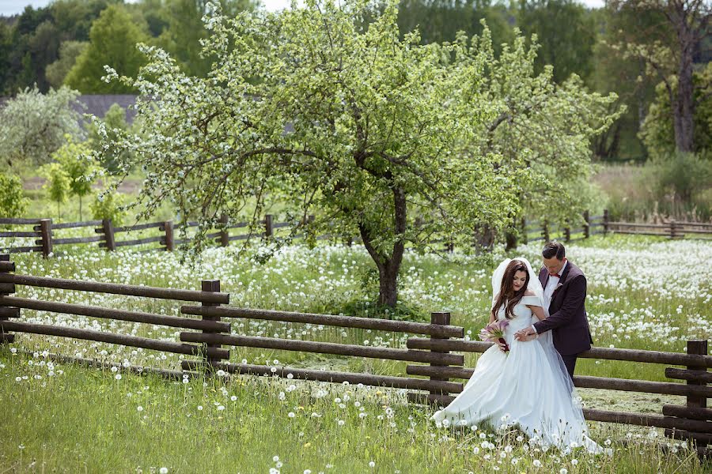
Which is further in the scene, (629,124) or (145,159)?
(629,124)

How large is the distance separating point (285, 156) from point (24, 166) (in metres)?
34.4

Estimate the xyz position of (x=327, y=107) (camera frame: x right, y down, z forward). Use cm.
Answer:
(-54, -248, 1445)

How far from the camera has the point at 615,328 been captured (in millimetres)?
15281

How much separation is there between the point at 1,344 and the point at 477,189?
855cm

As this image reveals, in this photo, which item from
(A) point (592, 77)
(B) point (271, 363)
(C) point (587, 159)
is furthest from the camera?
(A) point (592, 77)

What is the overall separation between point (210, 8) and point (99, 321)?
6.22 meters

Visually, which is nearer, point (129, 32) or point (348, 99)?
point (348, 99)

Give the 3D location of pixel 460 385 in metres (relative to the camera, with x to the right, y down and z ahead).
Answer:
(1.26, 1.79, 9.07)

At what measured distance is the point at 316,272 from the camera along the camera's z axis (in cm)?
2030

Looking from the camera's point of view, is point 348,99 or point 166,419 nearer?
point 166,419

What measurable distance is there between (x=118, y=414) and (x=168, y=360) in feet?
8.76

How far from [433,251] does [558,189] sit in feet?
35.4

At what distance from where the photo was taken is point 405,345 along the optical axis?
1361 cm

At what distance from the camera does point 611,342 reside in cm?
1417

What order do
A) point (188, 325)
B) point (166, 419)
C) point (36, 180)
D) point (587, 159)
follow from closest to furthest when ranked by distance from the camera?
point (166, 419), point (188, 325), point (587, 159), point (36, 180)

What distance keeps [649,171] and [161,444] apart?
1659 inches

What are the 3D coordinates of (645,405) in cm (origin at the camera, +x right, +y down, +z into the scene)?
(425, 248, 1109)

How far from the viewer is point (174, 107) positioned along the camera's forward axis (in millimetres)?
14438

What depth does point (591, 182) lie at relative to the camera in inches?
1772

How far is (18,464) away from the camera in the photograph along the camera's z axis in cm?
651

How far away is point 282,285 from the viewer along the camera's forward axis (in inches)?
724

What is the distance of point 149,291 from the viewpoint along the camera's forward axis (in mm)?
10203
